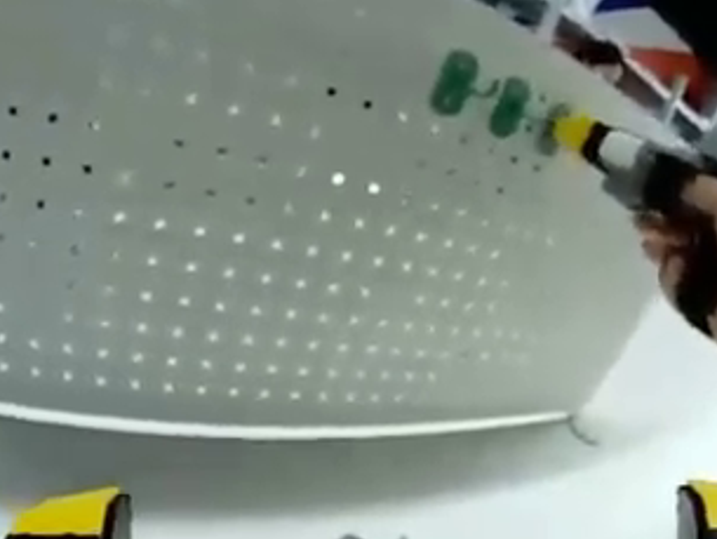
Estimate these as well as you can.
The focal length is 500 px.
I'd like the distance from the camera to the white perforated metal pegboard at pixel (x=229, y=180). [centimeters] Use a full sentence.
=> From where the picture was taken, the white perforated metal pegboard at pixel (x=229, y=180) is about 29.0 centimeters away.
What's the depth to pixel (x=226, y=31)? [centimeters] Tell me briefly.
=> Pixel (x=226, y=31) lies at roughly 24.4 centimeters from the camera.
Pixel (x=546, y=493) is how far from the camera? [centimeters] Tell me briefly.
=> Pixel (x=546, y=493) is at a depth of 45.6 centimeters.
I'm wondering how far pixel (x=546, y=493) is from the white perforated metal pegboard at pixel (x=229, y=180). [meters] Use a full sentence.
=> In the real scene, the white perforated metal pegboard at pixel (x=229, y=180) and pixel (x=546, y=493) are separated by 0.427 meters, point to point.
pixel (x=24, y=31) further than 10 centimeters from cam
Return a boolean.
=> true
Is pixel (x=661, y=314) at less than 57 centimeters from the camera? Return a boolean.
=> false
